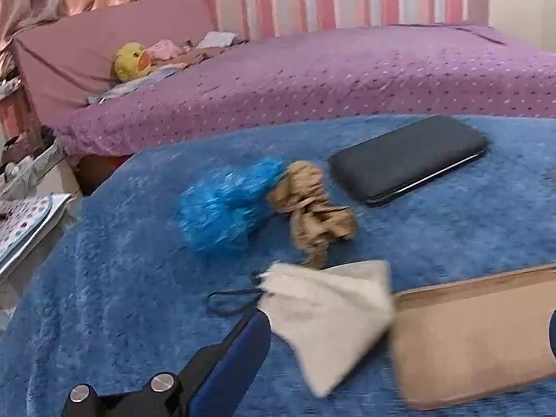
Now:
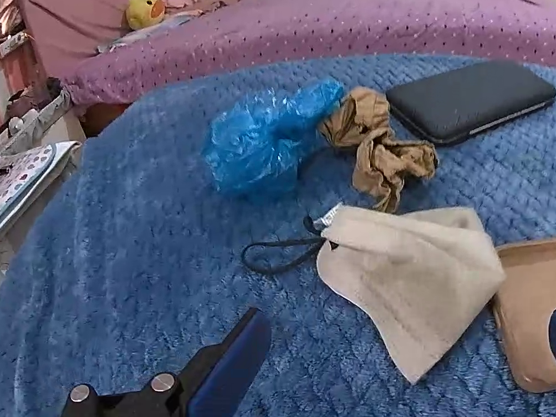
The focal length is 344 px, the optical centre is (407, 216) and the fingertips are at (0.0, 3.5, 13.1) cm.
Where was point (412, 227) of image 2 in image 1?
[325, 279]
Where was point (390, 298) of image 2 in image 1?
[307, 334]
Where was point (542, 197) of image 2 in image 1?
[454, 245]
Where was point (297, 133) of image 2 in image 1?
[248, 203]
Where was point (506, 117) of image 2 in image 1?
[435, 173]
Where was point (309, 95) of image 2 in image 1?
[254, 172]
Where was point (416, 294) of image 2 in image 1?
[326, 331]
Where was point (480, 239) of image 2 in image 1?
[378, 287]
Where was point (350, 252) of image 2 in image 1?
[281, 299]
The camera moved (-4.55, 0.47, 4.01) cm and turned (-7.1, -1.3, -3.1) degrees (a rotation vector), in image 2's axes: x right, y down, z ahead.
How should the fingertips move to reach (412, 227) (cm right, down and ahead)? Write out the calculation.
Match in image 1: (325, 279)
Lens distortion: small
With the camera's turn undone = (325, 279) rotated by (7.1, 1.3, 3.1) degrees = (332, 231)
Shift in x = 332 - 412 = -80 px
Pixels from centre = 332 - 407 = -75 px
Depth = (focal length · move right - pixels from centre · move ahead) / shift = (344 · (-4.55) - (-75) · 4.01) / (-80) = (-1565.2 - (-300.75)) / (-80) = -1264.45 / (-80) = 15.8 cm
Right of the camera = (x - centre x) · depth / focal length = (412 - 407) · 15.8 / 344 = 0.2 cm
Down from the camera = (y - centre y) · depth / focal length = (227 - 216) · 15.8 / 344 = 0.5 cm
Offset = (right, down, depth) - fingertips = (0.2, 0.5, 15.8) - (0.0, 3.5, 13.1) = (0.2, -3.0, 2.7) cm
Would closing now pinch that exact spot? no
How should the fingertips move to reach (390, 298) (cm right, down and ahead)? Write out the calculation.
Match in image 1: (307, 334)
Lens distortion: too large to triangulate
Estimated depth ≈ 14.0 cm
Right of the camera = (x - centre x) · depth / focal length = (390 - 407) · 14.0 / 344 = -0.7 cm
Down from the camera = (y - centre y) · depth / focal length = (298 - 216) · 14.0 / 344 = 3.3 cm
Offset = (right, down, depth) - fingertips = (-0.7, 3.3, 14.0) - (0.0, 3.5, 13.1) = (-0.7, -0.2, 0.9) cm
Would closing now pinch that exact spot? maybe
